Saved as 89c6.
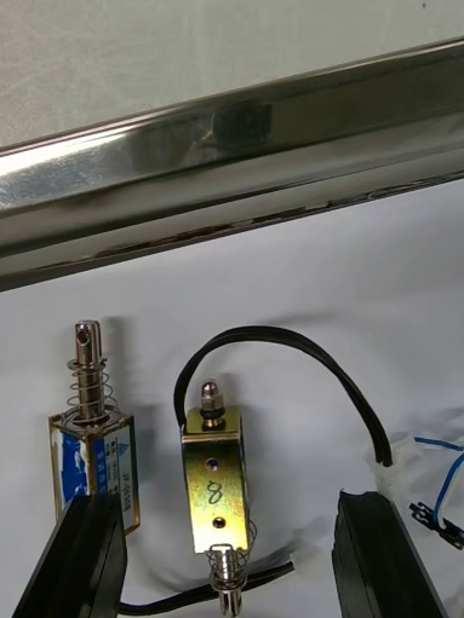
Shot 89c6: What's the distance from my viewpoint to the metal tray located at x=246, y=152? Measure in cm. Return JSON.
{"result_cm": 8.3}
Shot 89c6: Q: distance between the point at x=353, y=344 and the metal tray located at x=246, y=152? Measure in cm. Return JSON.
{"result_cm": 5.8}
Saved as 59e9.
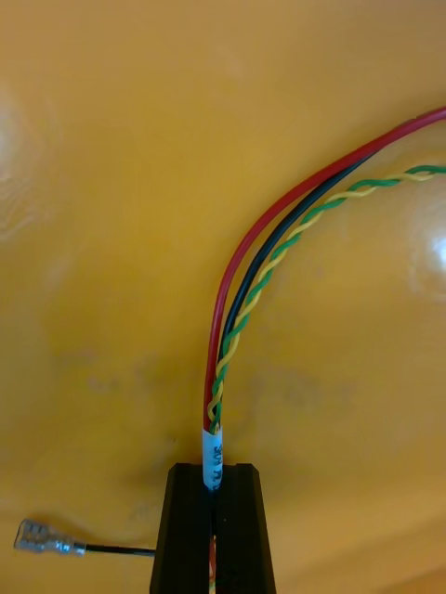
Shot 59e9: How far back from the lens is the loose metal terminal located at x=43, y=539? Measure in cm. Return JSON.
{"result_cm": 11.5}
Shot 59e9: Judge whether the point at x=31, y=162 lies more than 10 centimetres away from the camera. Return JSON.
{"result": false}
